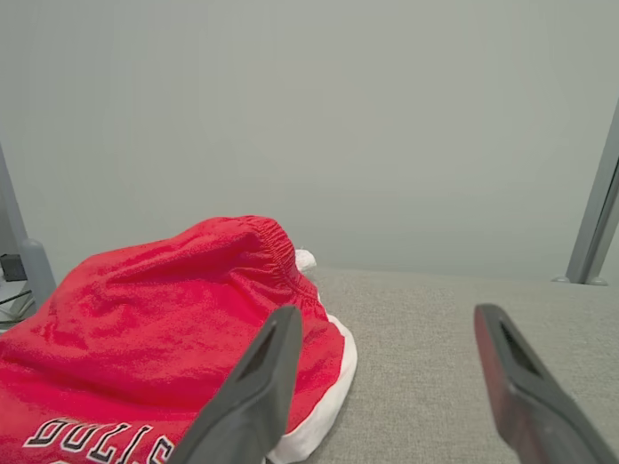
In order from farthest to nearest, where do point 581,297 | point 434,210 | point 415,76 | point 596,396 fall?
point 434,210 > point 415,76 > point 581,297 > point 596,396

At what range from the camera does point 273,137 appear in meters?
0.734

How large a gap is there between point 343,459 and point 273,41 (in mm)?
606

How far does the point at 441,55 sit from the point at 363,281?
1.275 ft

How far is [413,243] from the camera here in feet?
2.474

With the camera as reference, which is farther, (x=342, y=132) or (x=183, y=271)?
(x=342, y=132)

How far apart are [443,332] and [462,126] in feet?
1.417

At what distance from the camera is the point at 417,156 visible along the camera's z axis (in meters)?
0.701

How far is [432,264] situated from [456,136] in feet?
0.732

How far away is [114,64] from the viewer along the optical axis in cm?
73.3

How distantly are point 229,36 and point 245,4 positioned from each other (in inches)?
1.93

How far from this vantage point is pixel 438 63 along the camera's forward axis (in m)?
0.649

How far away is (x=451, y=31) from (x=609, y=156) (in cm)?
32.2

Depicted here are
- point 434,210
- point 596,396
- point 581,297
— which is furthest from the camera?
point 434,210

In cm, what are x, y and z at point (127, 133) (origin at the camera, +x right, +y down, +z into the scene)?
(-27.8, -15.0, 77.1)

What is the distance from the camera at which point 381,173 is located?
2.371 feet

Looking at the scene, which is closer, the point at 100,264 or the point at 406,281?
the point at 100,264

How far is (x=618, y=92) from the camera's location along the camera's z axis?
0.609 m

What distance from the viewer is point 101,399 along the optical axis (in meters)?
0.245

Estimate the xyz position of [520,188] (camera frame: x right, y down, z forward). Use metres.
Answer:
(0.348, -0.077, 0.686)

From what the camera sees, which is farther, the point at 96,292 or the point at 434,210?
the point at 434,210

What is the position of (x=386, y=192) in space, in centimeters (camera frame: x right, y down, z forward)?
(12.9, -6.6, 73.2)

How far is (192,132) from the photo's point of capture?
29.65 inches
